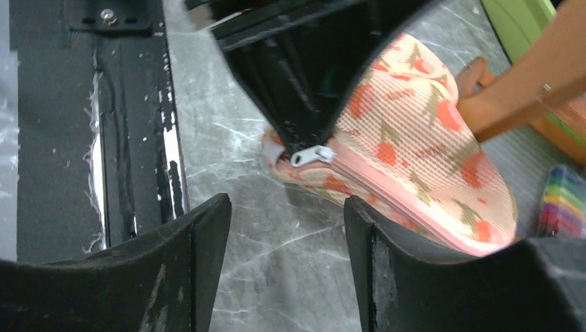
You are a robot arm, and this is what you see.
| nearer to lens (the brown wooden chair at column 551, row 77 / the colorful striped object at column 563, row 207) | The brown wooden chair |
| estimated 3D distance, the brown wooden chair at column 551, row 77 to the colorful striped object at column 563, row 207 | 8 inches |
